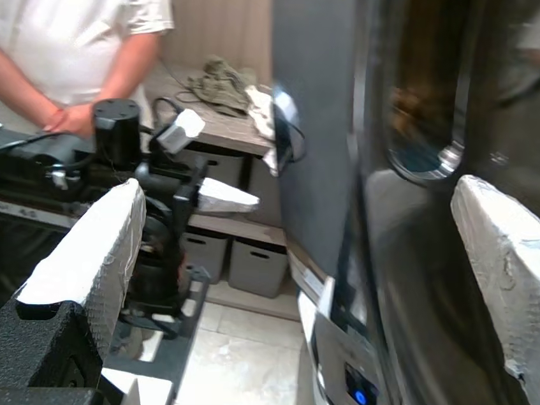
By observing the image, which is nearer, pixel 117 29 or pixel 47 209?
pixel 47 209

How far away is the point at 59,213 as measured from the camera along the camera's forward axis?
0.556 metres

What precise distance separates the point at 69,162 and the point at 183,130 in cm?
15.5

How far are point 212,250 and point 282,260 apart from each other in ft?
0.953

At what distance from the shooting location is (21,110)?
988 millimetres

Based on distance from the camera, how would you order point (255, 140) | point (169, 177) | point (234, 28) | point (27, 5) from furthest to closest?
point (234, 28) > point (255, 140) > point (27, 5) > point (169, 177)

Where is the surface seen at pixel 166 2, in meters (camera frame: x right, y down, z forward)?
(-0.278, -0.532, 1.106)

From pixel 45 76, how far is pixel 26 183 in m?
0.584

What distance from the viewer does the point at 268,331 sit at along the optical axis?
1.711 metres

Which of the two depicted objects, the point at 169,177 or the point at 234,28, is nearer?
the point at 169,177

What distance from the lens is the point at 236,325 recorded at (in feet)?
5.647

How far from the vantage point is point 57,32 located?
0.963 m

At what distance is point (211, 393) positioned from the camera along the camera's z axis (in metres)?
1.497

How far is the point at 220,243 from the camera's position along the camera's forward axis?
5.464 feet

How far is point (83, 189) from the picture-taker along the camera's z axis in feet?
1.737

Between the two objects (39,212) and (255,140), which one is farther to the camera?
(255,140)

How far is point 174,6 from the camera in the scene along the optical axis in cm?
151.3

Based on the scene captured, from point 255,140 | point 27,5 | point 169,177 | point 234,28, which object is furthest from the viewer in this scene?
point 234,28

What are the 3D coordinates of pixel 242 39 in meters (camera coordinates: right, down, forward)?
(-0.104, -0.609, 1.554)

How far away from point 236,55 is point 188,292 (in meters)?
1.171

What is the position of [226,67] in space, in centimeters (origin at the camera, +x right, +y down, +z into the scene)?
(-15.2, -46.3, 142.6)

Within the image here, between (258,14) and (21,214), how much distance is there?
1197 mm

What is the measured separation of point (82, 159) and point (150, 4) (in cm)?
71.7
